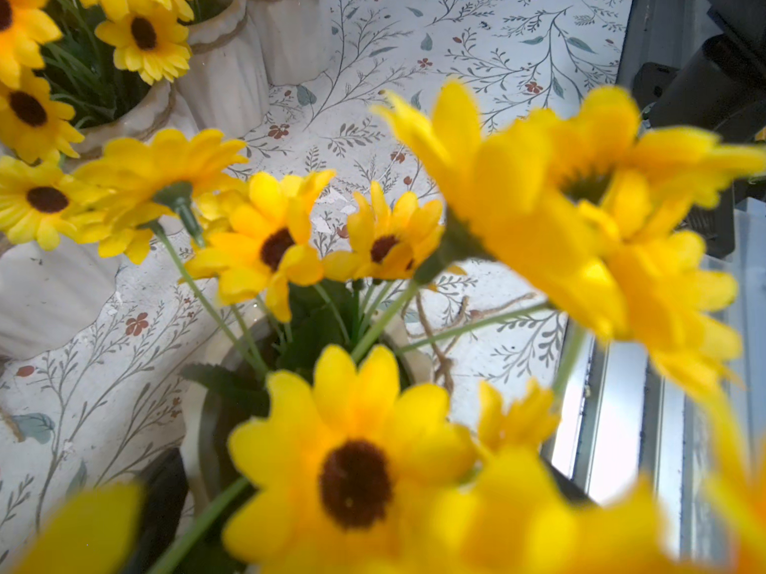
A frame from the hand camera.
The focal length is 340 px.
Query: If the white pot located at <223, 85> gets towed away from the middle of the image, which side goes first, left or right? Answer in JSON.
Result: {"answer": "left"}
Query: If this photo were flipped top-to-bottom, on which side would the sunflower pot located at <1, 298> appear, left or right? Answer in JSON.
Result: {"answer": "left"}
